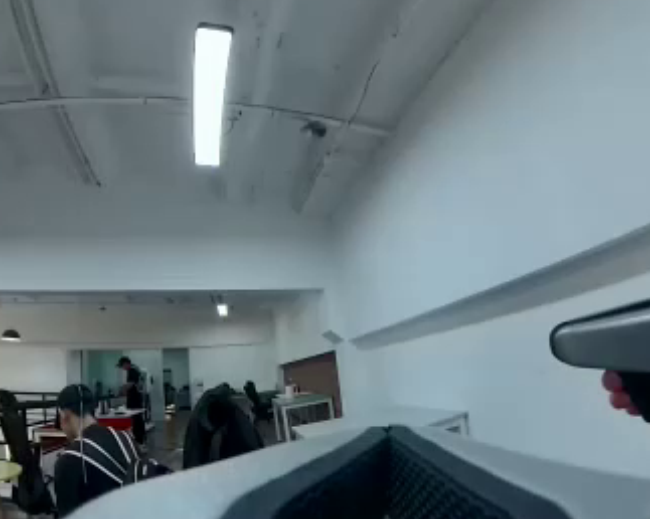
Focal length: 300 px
Measured from the camera, the point at <222, 109> is 1.92 metres away.
By my estimate, the point at <286, 274> is 3.57 metres from the camera.
The camera is separated from the point at <596, 399> by 0.94 metres.
The distance of the point at <222, 109> from the point at <331, 61> is about 0.89 metres.
Between the point at <467, 109> and the point at <331, 61>, the more distant from the lens is the point at <331, 61>.
Along the camera's viewing axis, the point at <133, 417> is 4.14 metres out.
The distance between the lens and the point at <168, 169> is 3.36 metres.
The actual distance between the point at <133, 417> and the point at <168, 169> is close to 3.68 metres.
